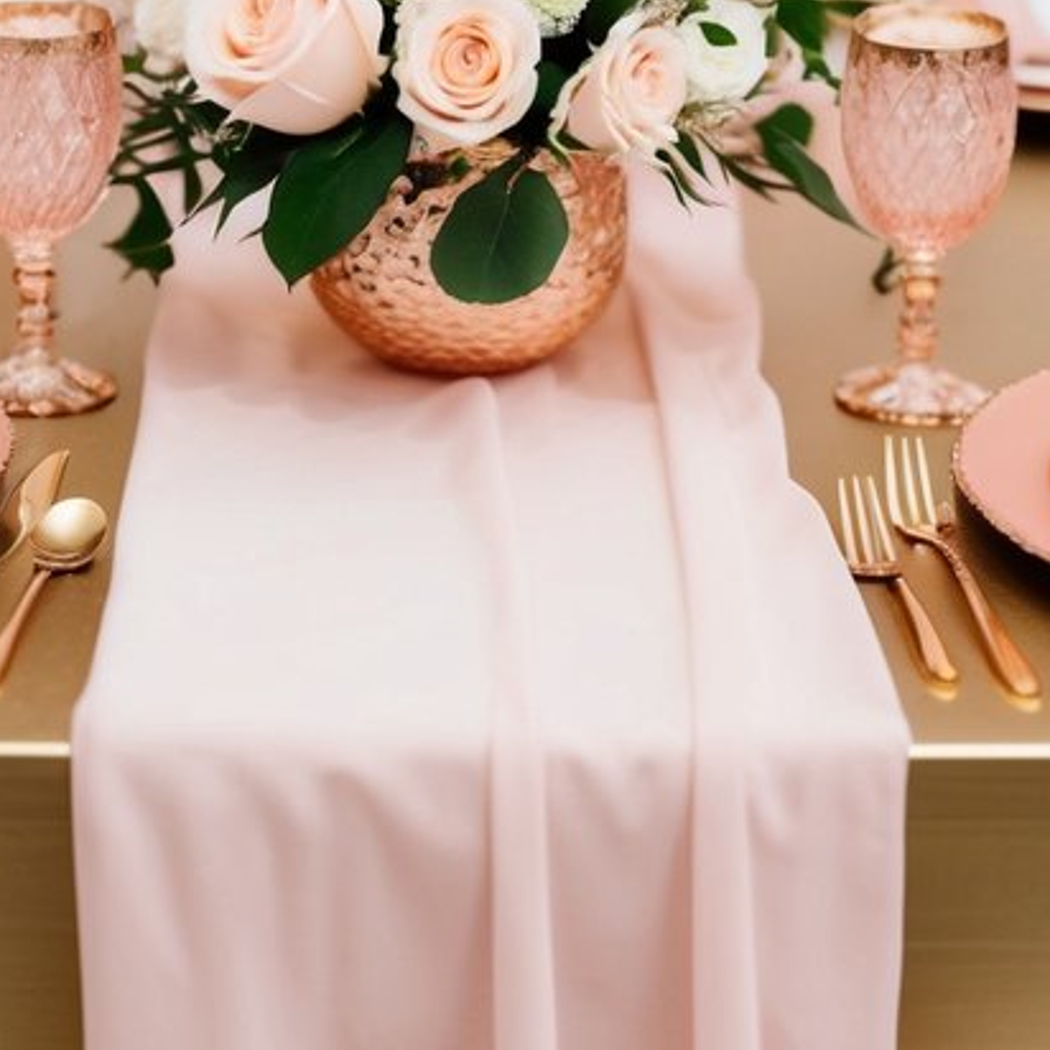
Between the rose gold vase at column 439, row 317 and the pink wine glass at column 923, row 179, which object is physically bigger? pink wine glass
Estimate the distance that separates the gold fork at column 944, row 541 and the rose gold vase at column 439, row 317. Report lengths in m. 0.24
